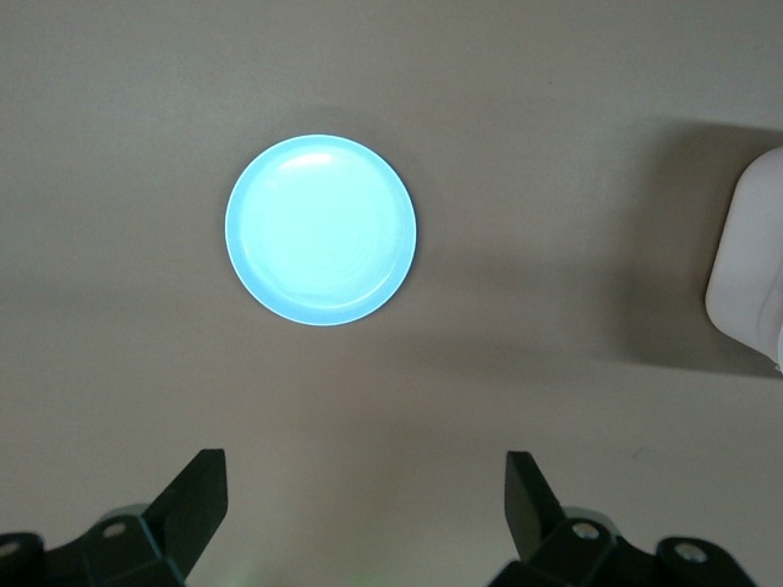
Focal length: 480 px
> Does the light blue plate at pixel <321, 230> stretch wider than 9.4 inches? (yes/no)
No
